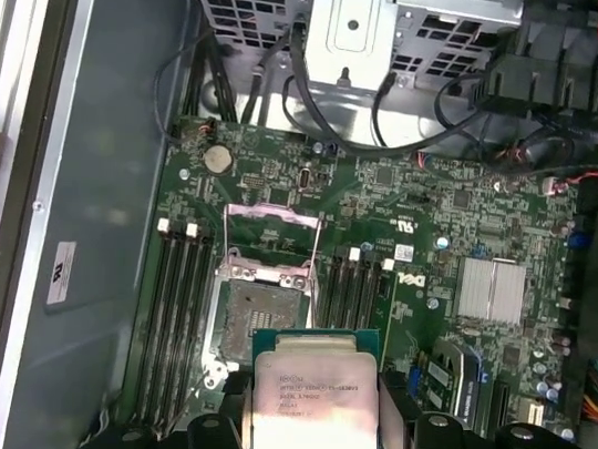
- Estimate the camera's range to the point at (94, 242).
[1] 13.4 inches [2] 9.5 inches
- [2]
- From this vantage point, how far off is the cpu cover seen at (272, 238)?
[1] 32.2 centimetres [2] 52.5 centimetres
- [1]
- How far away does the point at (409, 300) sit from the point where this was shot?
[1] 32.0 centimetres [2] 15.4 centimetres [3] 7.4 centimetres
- [1]
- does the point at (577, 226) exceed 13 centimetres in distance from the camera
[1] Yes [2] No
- [1]
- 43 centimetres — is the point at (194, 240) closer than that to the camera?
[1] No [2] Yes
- [2]
